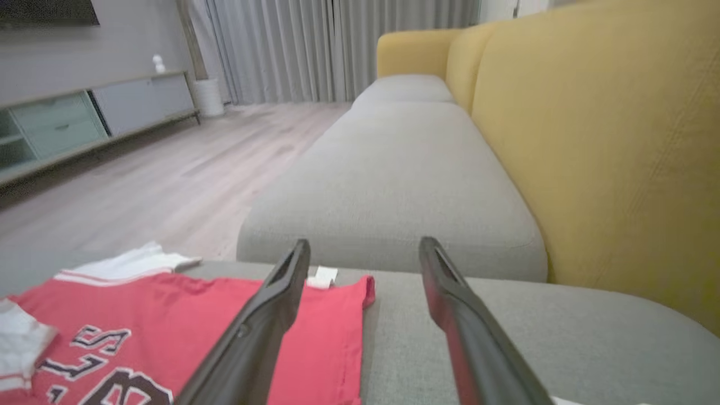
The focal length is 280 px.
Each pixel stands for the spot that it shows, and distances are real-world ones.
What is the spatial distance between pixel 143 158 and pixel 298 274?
242.9 centimetres

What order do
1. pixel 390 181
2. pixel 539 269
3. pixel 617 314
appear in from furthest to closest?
pixel 390 181 > pixel 539 269 > pixel 617 314

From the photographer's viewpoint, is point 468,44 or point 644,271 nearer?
point 644,271

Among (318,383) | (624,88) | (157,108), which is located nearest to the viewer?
(318,383)

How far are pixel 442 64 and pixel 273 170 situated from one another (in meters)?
1.633

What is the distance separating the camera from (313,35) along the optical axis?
303.7cm

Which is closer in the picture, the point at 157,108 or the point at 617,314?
the point at 617,314

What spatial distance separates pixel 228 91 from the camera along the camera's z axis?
11.488 ft

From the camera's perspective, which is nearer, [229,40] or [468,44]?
[468,44]

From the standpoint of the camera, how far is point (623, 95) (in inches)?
12.96

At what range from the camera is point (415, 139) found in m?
0.762

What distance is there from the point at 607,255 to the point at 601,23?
0.356m

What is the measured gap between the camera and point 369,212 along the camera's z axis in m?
0.483

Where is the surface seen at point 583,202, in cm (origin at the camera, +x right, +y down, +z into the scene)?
(32.3, -3.2, 39.3)

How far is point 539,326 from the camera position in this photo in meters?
0.264

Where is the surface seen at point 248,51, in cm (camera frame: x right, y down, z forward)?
(-132.5, -205.2, 322.2)

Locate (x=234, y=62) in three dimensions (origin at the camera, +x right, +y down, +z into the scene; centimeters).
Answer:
(-153.0, -196.9, 330.7)

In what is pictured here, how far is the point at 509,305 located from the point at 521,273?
6.60 inches

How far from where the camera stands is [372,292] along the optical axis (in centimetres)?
29.2

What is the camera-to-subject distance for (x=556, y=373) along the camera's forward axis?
0.720 ft

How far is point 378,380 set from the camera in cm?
21.6

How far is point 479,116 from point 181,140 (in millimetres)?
2284

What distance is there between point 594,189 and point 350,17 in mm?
3334
